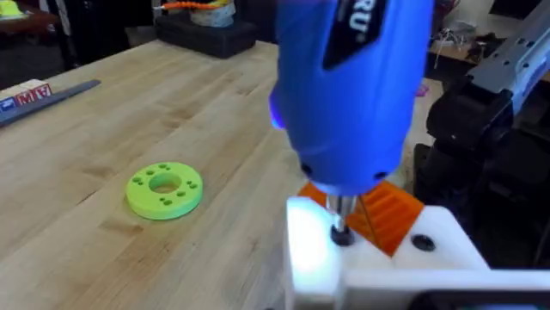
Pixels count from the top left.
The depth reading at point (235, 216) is 0.38 meters.
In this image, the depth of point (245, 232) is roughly 0.36 meters.
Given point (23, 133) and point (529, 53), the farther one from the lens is point (23, 133).
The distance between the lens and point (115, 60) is 0.73 meters.
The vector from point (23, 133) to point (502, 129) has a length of 0.64 meters.
